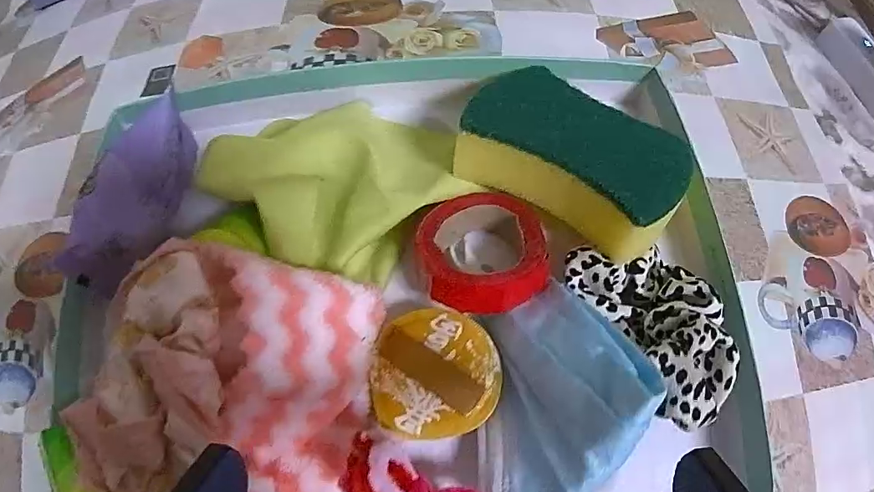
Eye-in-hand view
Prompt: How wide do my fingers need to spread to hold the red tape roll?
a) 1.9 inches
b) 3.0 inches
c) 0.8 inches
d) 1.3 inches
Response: a

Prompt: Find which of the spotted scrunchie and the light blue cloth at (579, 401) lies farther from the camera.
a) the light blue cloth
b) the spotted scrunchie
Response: b

